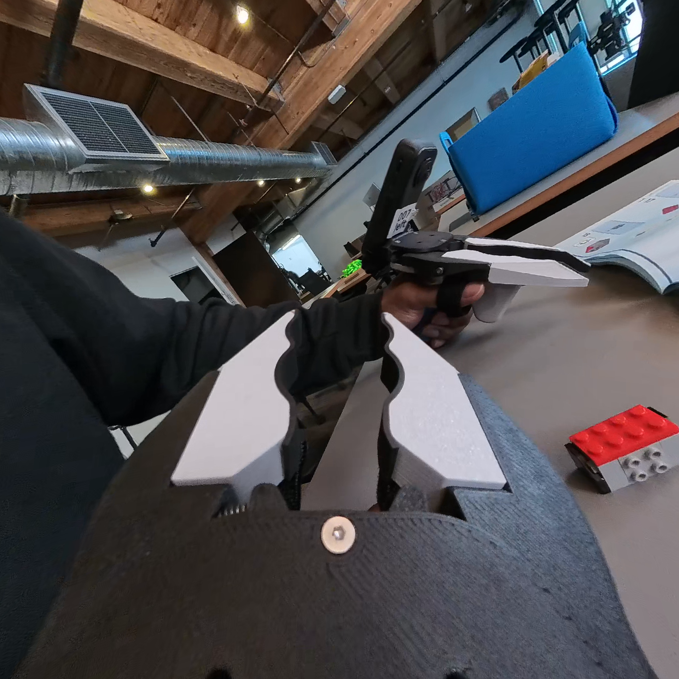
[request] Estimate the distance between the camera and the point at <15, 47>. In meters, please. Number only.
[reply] 2.02
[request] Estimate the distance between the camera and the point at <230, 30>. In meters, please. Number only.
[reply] 3.01
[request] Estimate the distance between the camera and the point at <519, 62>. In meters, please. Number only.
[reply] 4.69
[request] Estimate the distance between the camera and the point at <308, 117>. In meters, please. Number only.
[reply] 4.14
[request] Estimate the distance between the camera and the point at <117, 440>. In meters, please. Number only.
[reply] 2.55
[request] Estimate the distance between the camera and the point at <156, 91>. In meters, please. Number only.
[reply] 3.00
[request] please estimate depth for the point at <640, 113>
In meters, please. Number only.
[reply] 0.89
